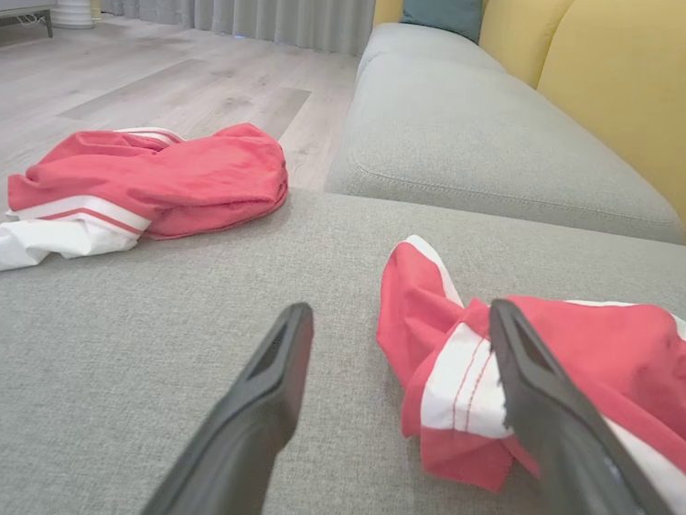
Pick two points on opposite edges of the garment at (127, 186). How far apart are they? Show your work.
Actual size ≈ 21.1 cm
Endpoints: (9, 206), (283, 160)
Apparent size = √((283 − 9)² + (206 − 160)²) = 278 px
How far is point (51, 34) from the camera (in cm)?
238.1
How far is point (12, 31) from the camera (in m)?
2.345
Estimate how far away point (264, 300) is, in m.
0.286
